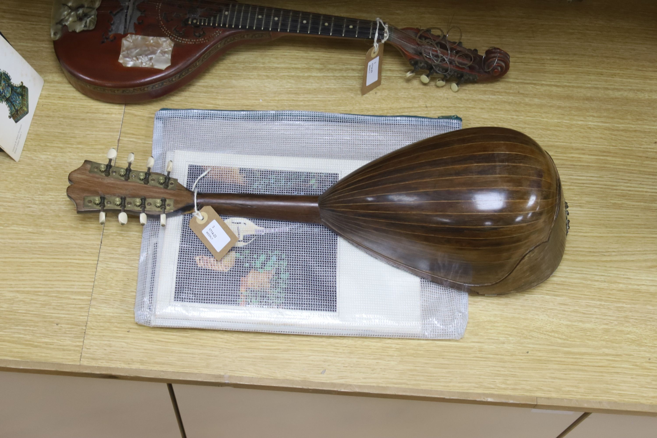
How far does the mandolin at pixel (394, 206) lie from the point of view of this shot in inches? Roughly is fine. Estimated at 34 inches.
What depth does the camera see the spot at pixel (397, 113) at in inches? Roughly is fine. The depth is 39 inches.
How far does the paper auction tag at pixel (213, 232) lie from the point of view of this shot in inches? Roughly is fine. It's about 35 inches away.
